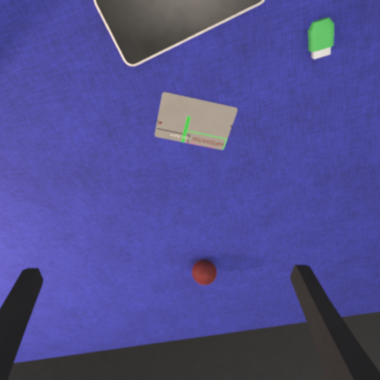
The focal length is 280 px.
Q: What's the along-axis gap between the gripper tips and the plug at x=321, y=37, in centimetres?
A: 21.8 centimetres
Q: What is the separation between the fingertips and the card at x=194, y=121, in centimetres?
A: 23.7 centimetres
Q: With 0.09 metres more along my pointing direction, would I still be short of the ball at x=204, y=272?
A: yes
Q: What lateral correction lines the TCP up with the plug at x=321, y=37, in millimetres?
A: right by 144 millimetres
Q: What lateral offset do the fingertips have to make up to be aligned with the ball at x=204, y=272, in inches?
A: right by 2.1 inches
